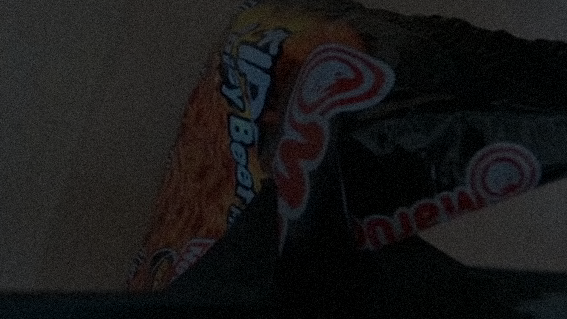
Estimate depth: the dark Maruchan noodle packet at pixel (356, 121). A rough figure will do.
I'd estimate 69 mm.
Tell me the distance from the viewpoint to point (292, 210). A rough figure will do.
74 mm.
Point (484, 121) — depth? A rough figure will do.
63 mm.
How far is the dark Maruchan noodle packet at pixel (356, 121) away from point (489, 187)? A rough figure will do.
Roughly 21 mm.
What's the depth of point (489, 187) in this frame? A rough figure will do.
I'd estimate 64 mm.
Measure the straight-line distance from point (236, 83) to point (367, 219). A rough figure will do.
About 53 mm.
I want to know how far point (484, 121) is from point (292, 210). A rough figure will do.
Just about 33 mm.
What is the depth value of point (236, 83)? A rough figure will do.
About 106 mm from the camera.
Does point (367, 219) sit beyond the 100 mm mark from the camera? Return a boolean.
False
